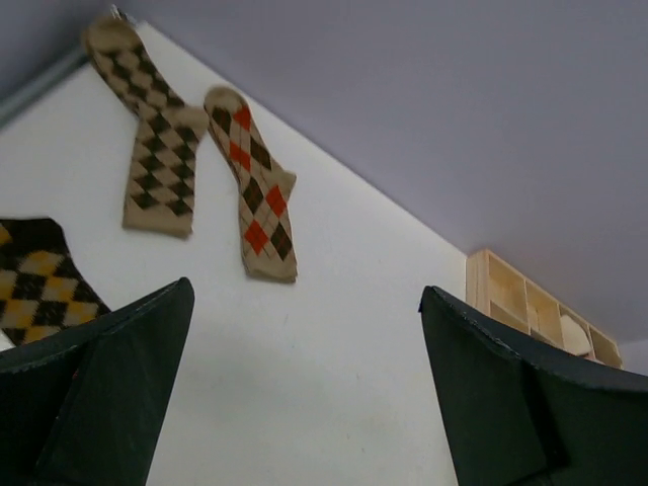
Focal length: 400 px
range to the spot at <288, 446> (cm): 43.8
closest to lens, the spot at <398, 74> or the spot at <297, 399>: spot at <297, 399>
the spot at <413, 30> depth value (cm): 50.7
